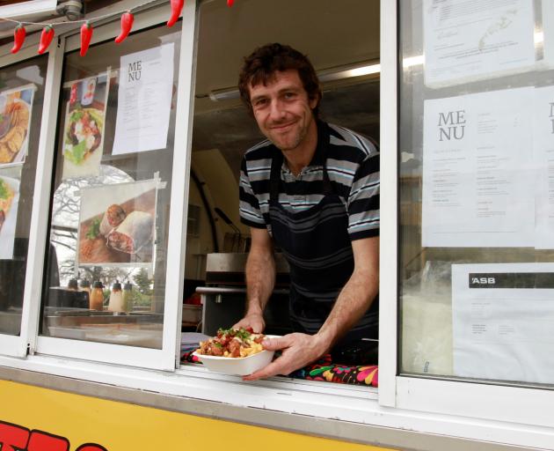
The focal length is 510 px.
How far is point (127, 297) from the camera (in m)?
2.189
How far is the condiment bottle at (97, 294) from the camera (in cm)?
231.1
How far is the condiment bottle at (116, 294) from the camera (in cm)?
224.0
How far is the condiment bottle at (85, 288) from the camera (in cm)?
235.9
